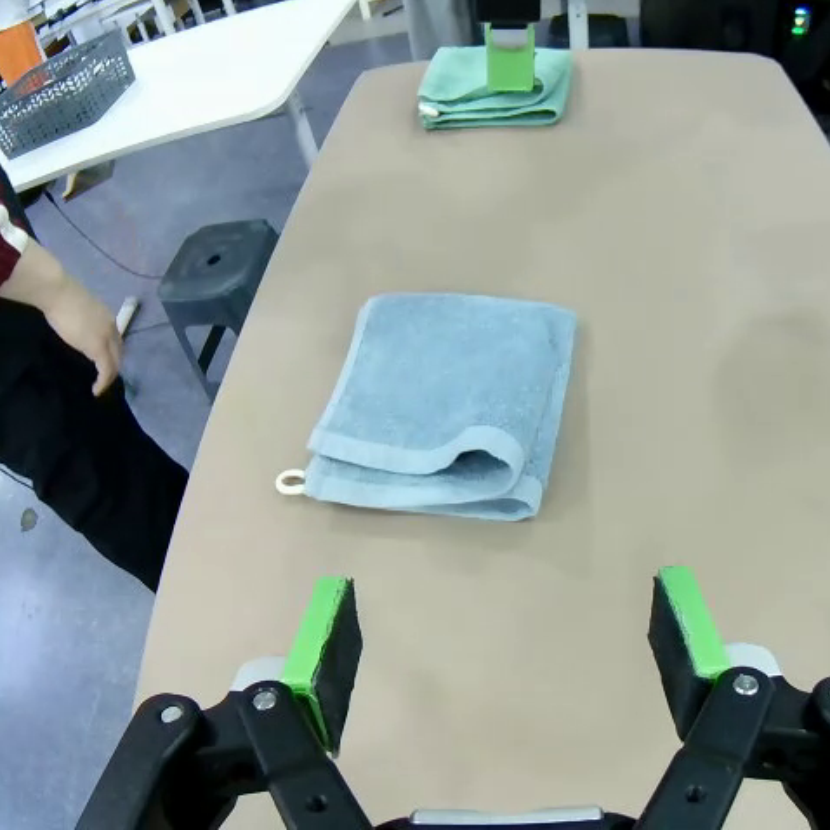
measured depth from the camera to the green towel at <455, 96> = 67.1 cm
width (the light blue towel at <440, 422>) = 16.9 cm
